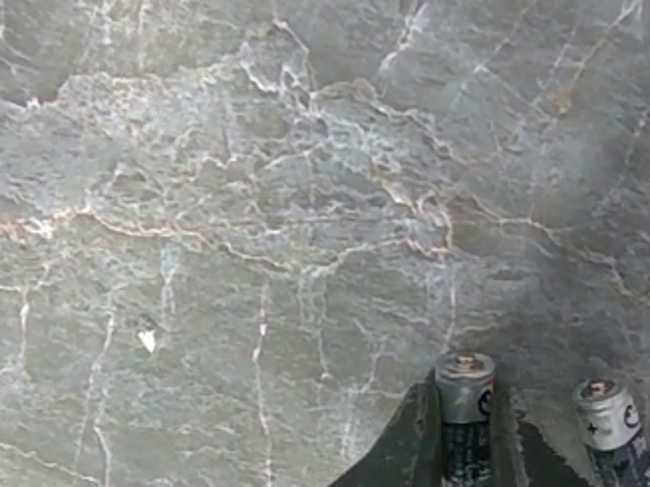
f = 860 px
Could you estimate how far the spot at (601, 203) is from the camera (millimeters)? roughly 137 millimetres
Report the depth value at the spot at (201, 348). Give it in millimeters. roughly 156 millimetres
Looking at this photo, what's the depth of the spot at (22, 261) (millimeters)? roughly 157 millimetres
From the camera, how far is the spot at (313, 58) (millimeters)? roughly 139 millimetres
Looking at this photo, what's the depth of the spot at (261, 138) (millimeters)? roughly 144 millimetres
